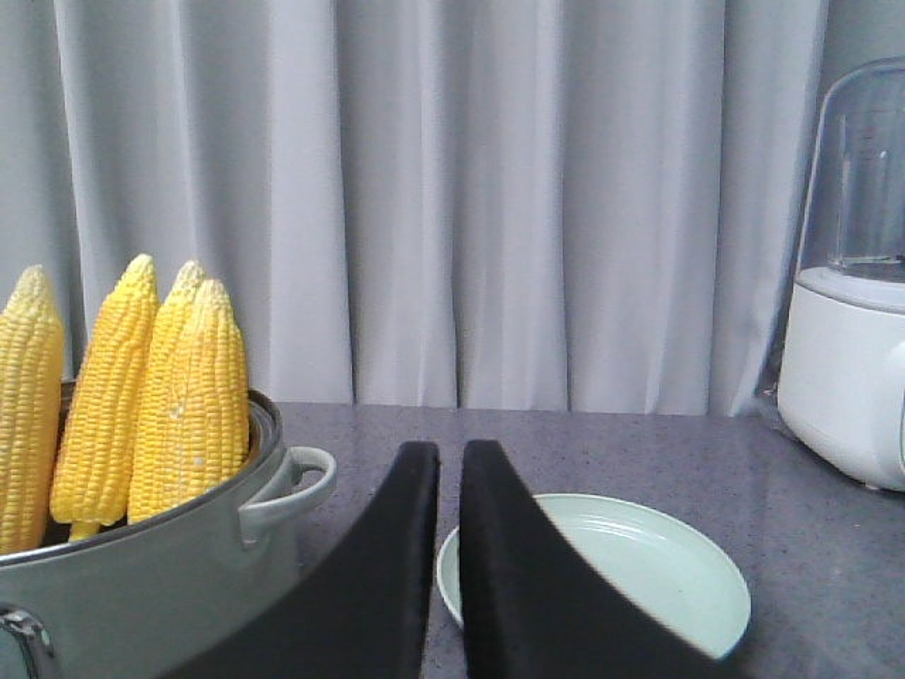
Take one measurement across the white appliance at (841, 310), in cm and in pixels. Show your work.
Real size ~ 36.7 cm
Opposite edges: (841, 79), (841, 468)
Size in pixels = 468 - 79 = 389 px
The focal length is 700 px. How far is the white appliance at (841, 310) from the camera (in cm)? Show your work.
Depth = focal length * real size / size in pixels = 700 * 36.7 / 389 = 66.0 cm
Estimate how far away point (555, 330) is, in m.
0.783
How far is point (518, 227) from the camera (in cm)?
77.0
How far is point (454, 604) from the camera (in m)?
0.440
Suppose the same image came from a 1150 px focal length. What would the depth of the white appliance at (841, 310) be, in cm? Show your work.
Depth = focal length * real size / size in pixels = 1150 * 36.7 / 389 = 108.5 cm
